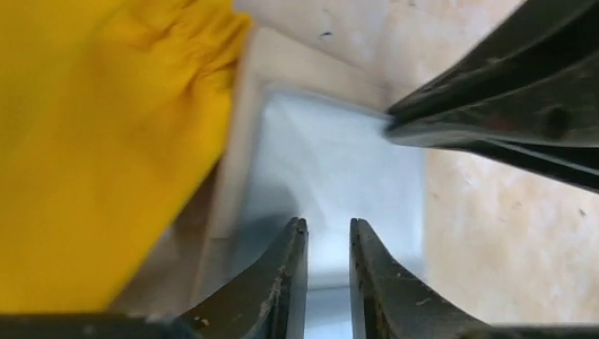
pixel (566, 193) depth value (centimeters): 28.1
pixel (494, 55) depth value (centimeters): 13.0
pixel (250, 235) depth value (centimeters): 14.5
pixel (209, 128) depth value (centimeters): 12.5
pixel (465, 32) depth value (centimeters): 22.8
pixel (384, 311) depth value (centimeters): 7.9
